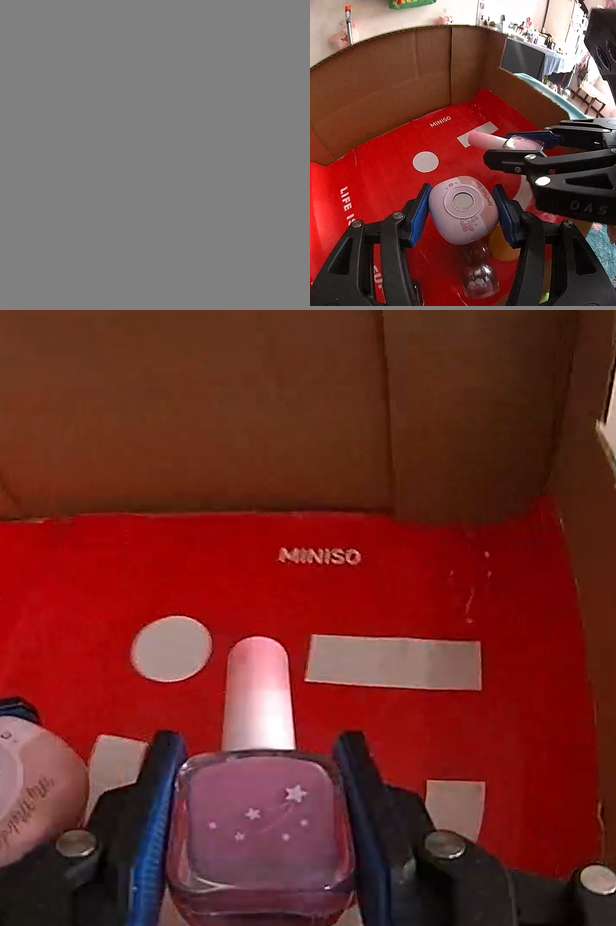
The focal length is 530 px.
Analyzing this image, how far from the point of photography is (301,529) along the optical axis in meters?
0.23

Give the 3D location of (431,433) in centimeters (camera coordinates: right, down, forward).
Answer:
(4.9, -7.0, 19.2)

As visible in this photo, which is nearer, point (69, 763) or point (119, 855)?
point (119, 855)

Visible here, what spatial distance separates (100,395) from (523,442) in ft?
0.58

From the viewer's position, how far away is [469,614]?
0.656 ft

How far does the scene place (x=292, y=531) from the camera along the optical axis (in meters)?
0.23

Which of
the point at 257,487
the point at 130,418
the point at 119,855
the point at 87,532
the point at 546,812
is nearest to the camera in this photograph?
the point at 119,855

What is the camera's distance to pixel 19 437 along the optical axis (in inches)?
8.79

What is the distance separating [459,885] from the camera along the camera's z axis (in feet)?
0.23

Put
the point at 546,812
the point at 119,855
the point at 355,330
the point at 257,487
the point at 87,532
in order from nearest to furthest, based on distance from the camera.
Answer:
1. the point at 119,855
2. the point at 546,812
3. the point at 355,330
4. the point at 257,487
5. the point at 87,532

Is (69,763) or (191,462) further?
(191,462)

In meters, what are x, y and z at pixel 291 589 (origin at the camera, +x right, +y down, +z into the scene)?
(-0.007, -0.012, 0.218)

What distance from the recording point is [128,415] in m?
0.21

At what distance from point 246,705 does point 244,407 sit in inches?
5.08

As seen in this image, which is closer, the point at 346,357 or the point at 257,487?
the point at 346,357

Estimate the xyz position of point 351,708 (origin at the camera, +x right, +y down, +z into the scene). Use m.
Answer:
(0.016, 0.032, 0.184)

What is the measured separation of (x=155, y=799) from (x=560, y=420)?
0.18 metres

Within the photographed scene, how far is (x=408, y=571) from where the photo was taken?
21.6cm

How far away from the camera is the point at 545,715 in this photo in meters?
0.16

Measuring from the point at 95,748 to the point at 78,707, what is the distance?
0.02 meters

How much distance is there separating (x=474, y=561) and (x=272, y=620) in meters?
0.09

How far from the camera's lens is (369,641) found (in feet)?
0.65

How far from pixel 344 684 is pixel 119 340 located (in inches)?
6.25
